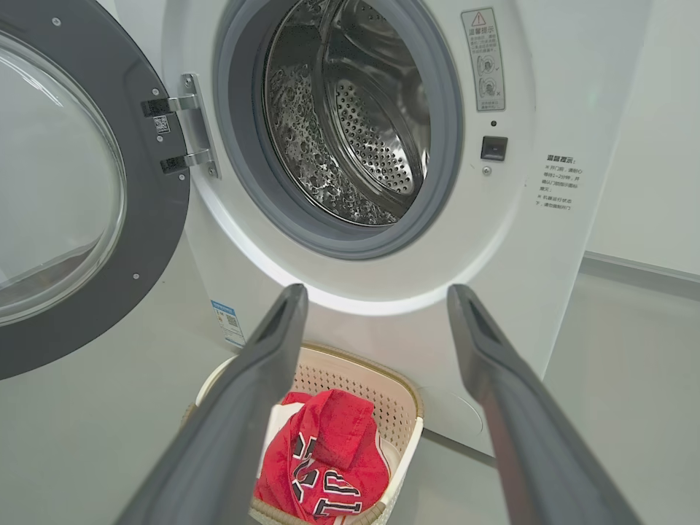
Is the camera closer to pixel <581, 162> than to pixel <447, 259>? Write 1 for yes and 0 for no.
1

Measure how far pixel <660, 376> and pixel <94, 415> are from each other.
About 107.8 centimetres apart.

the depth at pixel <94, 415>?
65.2 centimetres.

